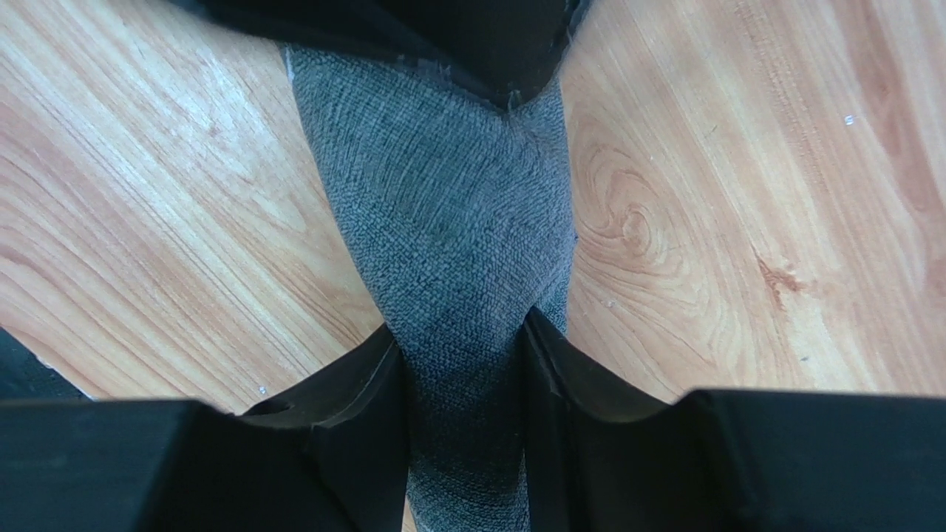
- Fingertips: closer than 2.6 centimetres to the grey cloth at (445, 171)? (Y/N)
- N.
